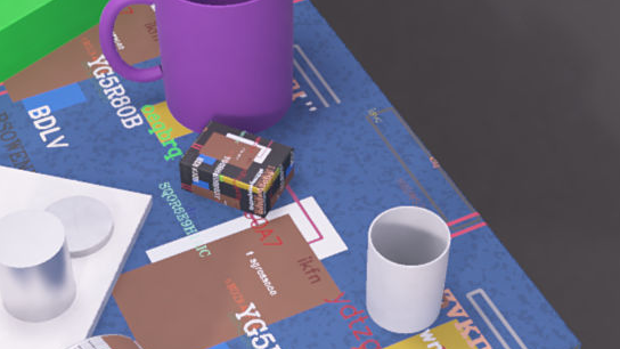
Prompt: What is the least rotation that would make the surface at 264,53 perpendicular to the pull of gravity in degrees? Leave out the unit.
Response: 89

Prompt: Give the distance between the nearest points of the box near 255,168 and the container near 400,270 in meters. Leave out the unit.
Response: 0.090

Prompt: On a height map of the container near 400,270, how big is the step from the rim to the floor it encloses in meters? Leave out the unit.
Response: 0.059

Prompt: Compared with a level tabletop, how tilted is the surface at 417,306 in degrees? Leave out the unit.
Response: 89

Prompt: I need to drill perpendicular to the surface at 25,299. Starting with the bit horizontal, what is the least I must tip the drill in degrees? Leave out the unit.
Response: 0

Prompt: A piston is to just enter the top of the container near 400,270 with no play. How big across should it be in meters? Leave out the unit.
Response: 0.046

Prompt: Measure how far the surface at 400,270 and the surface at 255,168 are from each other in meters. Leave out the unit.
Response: 0.150

